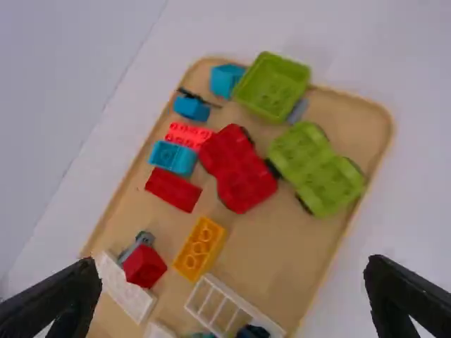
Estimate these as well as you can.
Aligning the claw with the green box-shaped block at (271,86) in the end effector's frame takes 4 cm right and 2 cm up.
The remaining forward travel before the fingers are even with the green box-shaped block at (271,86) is 24 cm.
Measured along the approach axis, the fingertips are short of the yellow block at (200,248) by 16 cm.
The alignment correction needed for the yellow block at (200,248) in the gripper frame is 3 cm left and 13 cm down.
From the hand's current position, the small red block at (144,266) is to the left.
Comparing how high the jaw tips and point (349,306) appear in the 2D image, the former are higher.
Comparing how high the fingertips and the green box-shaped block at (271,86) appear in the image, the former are lower.
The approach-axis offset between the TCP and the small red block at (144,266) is 15 cm.
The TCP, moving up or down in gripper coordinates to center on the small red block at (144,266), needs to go 15 cm down.
